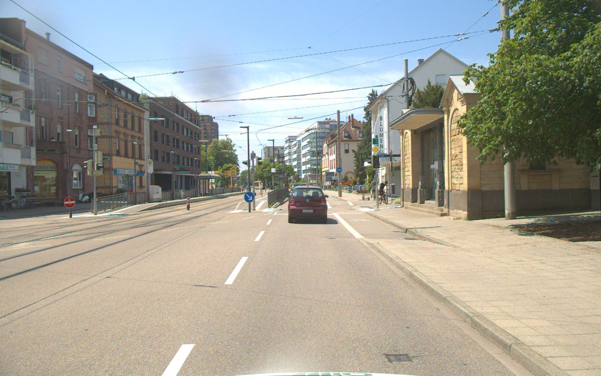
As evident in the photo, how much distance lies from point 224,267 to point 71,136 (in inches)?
1862

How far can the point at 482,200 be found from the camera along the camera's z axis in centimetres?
1876

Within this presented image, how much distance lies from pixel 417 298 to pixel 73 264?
701 cm

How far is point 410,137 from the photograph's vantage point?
92.0ft

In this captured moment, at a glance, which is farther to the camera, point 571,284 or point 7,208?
point 7,208

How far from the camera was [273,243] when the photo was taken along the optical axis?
12.7m

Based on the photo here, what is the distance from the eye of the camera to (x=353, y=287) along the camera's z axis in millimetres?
7458

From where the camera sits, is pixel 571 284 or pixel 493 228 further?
pixel 493 228

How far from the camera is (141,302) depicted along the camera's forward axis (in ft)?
21.4

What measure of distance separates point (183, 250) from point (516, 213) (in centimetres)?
1206

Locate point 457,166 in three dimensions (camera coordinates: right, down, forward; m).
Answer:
(6.10, -0.69, 20.34)

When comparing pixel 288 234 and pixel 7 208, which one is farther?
pixel 7 208

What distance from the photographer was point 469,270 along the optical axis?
8380 millimetres

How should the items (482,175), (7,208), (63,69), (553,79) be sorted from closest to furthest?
(553,79)
(482,175)
(7,208)
(63,69)

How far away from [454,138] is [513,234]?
8.08 meters

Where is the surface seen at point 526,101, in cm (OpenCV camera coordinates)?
(548, -198, 1251)

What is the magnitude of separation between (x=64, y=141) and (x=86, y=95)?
735 centimetres

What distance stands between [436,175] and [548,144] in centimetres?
1103

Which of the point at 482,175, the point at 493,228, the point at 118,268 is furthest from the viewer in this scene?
the point at 482,175

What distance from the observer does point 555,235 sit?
40.5ft

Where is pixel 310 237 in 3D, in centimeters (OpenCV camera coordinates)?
(16, 142, 1426)

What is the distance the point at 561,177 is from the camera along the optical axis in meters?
18.9

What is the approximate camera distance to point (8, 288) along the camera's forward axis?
786cm
